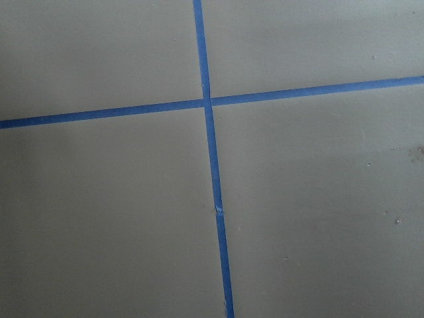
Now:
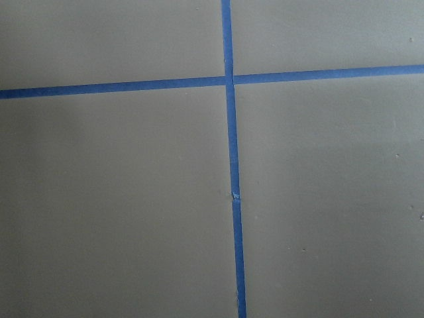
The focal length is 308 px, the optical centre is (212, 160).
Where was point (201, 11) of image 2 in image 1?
[179, 41]
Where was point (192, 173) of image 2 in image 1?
[177, 189]
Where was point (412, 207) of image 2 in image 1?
[386, 212]
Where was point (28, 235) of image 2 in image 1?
[26, 255]
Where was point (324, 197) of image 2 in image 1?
[302, 207]
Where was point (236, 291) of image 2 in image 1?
[224, 301]
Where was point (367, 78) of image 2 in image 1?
[335, 94]
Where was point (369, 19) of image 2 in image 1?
[333, 41]
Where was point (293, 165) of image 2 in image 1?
[271, 178]
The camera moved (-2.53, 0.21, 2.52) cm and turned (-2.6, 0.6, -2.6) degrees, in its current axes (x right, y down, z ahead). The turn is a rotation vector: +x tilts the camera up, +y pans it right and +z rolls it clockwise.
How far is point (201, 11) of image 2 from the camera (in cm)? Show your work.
In image 1: (179, 41)
Lens distortion: small
Without the rotation = (179, 41) rotated by (2.6, -0.6, 2.6) degrees = (181, 23)
Disparity in x = 181 - 201 = -20 px
Pixels from centre = 181 - 212 = -31 px
Depth = (focal length × move right - pixels from centre × move ahead) / disparity = (308 × (-2.53) - (-31) × 2.52) / (-20) = (-779.24 - (-78.12)) / (-20) = -701.12 / (-20) = 35.1 cm
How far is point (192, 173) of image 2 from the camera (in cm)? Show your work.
In image 1: (177, 189)
Lens distortion: small
Without the rotation = (177, 189) rotated by (2.6, -0.6, 2.6) degrees = (173, 173)
Disparity in x = 173 - 192 = -19 px
Pixels from centre = 173 - 212 = -39 px
Depth = (focal length × move right - pixels from centre × move ahead) / disparity = (308 × (-2.53) - (-39) × 2.52) / (-19) = (-779.24 - (-98.28)) / (-19) = -680.96 / (-19) = 35.8 cm
